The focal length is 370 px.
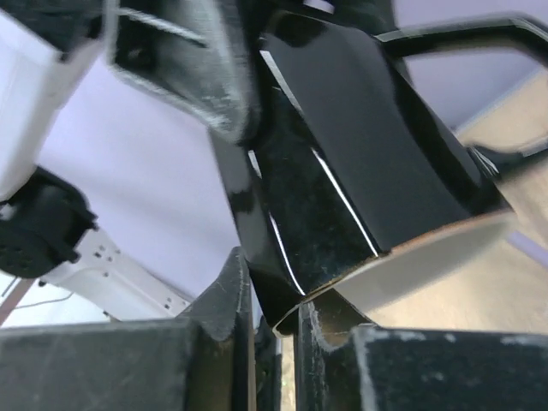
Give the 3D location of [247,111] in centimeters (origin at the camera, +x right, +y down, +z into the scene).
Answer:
(-0.8, -2.7, 10.9)

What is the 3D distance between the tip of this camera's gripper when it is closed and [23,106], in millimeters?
253

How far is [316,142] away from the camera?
0.339 feet

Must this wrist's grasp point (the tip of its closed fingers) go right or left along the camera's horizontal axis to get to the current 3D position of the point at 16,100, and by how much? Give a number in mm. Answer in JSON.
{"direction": "left", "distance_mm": 191}

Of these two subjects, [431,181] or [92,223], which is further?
[92,223]

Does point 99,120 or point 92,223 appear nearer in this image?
point 92,223

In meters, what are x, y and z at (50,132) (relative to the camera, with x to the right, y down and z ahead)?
(-0.383, -0.126, 0.642)

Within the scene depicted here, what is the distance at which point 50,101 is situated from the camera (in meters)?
0.288

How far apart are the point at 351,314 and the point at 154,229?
2.446 ft

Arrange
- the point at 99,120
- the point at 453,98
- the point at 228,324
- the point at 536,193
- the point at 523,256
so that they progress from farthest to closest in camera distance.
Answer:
the point at 99,120, the point at 453,98, the point at 536,193, the point at 523,256, the point at 228,324

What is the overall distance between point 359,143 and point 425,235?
0.100 feet

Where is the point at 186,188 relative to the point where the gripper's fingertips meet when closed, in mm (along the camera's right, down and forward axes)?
(-167, -60, 564)

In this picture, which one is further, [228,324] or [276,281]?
[276,281]

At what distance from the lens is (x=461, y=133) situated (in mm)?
547

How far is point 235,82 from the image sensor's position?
0.110 meters

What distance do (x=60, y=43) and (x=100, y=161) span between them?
46.8 cm

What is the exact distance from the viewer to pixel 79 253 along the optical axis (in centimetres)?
38.8

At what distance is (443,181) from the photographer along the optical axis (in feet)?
0.329

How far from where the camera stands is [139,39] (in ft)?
0.460

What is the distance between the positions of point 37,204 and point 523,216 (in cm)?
49.9

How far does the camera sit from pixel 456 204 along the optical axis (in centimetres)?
9.7

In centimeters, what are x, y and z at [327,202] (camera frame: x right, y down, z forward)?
(1.4, -0.1, 9.9)

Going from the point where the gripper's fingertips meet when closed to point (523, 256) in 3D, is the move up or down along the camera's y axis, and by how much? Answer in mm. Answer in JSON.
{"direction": "down", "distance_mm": 23}

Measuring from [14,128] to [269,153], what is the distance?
276mm

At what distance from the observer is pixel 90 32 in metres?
0.251

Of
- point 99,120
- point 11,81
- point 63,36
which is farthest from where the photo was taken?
point 99,120

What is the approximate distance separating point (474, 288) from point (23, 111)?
1.455 ft
